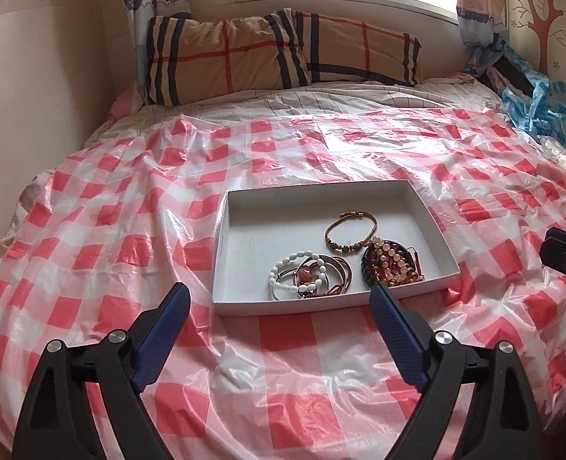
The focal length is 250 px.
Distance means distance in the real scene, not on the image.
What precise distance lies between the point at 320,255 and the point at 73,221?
18.82 inches

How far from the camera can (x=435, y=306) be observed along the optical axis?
252 mm

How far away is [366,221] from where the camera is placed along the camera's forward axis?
1.163ft

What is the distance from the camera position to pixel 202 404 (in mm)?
173

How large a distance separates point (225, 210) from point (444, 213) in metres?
0.33

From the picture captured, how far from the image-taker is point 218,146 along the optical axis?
0.59m

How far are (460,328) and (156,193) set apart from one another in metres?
0.49

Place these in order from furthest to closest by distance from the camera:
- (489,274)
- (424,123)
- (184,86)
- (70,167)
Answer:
(184,86) > (424,123) > (70,167) > (489,274)

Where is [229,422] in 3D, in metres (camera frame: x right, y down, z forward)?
(-0.043, 0.161, 0.159)

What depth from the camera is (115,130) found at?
2.270ft

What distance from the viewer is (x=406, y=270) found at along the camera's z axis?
0.27 m

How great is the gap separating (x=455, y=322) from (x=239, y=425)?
25.0cm

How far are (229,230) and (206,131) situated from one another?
1.341ft

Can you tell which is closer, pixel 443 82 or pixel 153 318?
pixel 153 318

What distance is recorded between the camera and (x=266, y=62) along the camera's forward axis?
76.5 cm

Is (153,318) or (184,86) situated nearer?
(153,318)

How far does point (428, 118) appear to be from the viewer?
0.61 meters

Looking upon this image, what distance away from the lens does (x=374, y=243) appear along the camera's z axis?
0.31 meters

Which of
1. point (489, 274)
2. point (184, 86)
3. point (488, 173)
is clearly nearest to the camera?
point (489, 274)

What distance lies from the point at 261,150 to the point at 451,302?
1.585 feet

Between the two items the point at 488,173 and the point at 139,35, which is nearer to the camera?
the point at 488,173

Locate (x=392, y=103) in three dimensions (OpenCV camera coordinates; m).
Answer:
(0.373, -0.422, 0.706)

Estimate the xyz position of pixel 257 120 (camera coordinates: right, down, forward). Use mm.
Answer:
(-72, -311, 666)
